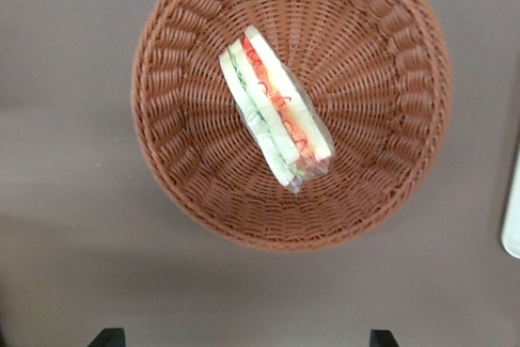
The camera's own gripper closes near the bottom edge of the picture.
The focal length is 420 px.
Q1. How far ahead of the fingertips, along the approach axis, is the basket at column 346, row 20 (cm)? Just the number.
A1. 25.9

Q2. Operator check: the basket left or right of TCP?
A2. right

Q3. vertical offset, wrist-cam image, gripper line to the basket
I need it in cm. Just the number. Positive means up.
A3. 18.4

